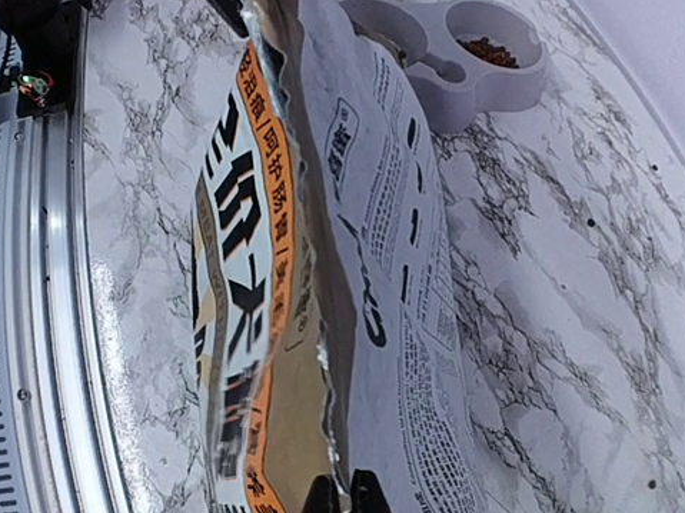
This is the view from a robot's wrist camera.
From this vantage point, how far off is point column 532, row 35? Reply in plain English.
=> That's 534mm.
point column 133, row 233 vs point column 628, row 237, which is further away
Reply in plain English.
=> Point column 628, row 237 is more distant.
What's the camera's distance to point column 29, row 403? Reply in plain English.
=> 342mm, roughly.
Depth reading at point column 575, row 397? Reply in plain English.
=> It's 402mm away.
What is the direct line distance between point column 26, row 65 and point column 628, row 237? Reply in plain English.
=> Somewhere around 710mm.
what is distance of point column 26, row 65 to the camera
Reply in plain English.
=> The camera is 459mm from point column 26, row 65.
